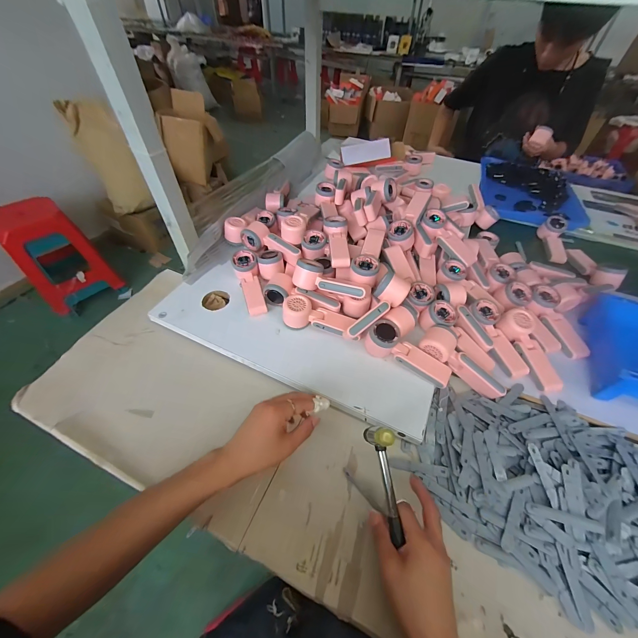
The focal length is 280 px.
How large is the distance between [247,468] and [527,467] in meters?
0.434

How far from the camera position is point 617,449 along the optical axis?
1.478 feet

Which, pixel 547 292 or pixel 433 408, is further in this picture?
pixel 547 292

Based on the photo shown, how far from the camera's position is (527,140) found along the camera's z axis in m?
1.044

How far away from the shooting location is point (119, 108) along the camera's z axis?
437 millimetres

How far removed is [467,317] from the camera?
56.8 cm

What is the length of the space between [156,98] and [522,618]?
2561 mm

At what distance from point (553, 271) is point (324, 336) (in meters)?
0.579

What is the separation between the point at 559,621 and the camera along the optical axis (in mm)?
348

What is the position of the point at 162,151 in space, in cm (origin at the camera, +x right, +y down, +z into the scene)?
(-28.4, -30.4, 50.1)

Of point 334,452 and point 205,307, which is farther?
point 205,307

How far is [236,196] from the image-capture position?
75.4 centimetres

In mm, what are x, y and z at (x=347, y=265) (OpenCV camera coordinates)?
(59, -111, 574)

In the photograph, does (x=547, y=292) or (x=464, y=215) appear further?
(x=464, y=215)

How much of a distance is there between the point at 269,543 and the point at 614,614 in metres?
0.450

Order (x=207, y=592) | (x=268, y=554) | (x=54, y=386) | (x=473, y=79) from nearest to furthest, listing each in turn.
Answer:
(x=268, y=554), (x=54, y=386), (x=207, y=592), (x=473, y=79)

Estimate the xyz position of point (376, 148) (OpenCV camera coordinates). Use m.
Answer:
(0.201, -0.591, 0.960)

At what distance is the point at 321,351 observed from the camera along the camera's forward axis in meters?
0.571

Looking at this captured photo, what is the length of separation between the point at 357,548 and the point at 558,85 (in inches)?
62.48

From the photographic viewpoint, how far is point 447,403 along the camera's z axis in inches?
19.91

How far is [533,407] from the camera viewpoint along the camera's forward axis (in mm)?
500

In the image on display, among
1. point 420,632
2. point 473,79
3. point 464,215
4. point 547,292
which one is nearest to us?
point 420,632

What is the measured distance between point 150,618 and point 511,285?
1.413m
